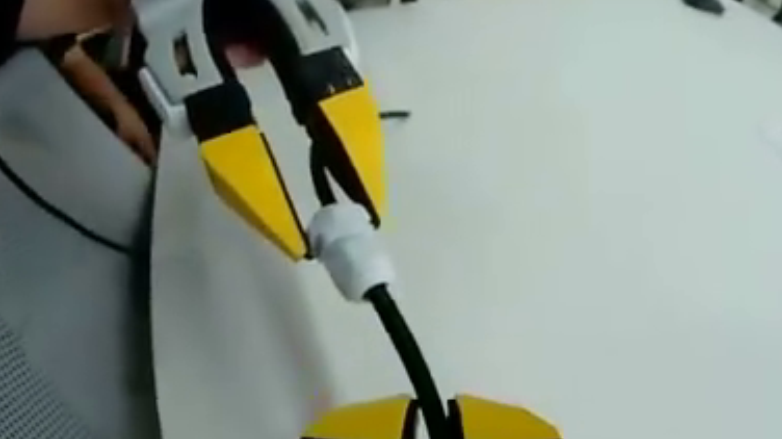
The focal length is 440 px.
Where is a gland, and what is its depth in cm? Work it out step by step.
Position in the image: (346, 252)
Endpoints: (325, 267), (375, 233)
Span in the image = √((375 − 325)² + (267 − 233)²) = 60 px
Actual span ≈ 1.9 cm
Depth = focal length × actual span ÷ span in the image = 440 × 1.9 ÷ 60 = 13.9 cm
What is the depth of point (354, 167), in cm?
15.6
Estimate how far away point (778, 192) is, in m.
0.30
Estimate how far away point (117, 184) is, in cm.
29.5
